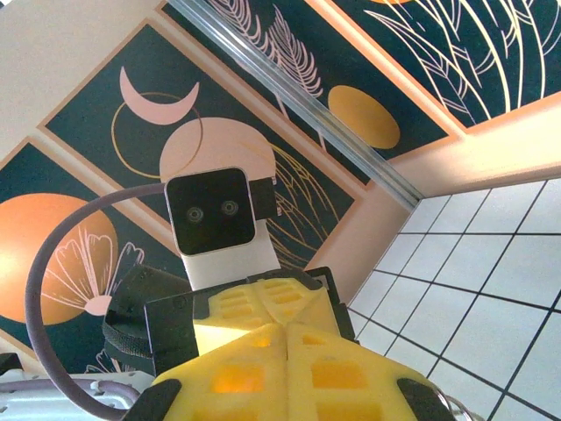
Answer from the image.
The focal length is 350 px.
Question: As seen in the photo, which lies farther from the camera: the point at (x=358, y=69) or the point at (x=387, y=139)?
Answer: The point at (x=387, y=139).

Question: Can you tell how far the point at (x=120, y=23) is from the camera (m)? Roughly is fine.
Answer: 0.73 m.

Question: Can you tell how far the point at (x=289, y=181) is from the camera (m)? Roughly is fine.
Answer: 0.79 m.

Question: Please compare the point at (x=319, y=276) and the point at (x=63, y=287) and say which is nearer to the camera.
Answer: The point at (x=319, y=276).

